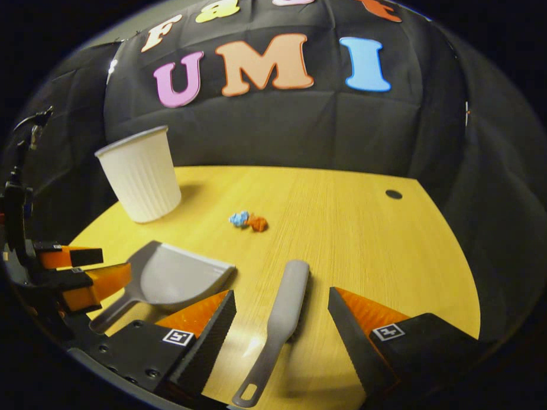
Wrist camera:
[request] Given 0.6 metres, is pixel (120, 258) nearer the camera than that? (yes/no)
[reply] yes
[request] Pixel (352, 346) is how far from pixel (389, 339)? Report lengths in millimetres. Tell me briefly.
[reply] Going straight from pixel (389, 339) to pixel (352, 346) covers 24 millimetres.
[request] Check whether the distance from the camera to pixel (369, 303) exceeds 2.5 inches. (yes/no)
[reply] yes
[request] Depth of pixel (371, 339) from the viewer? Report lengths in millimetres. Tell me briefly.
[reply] The estimated depth of pixel (371, 339) from the camera is 53 millimetres.
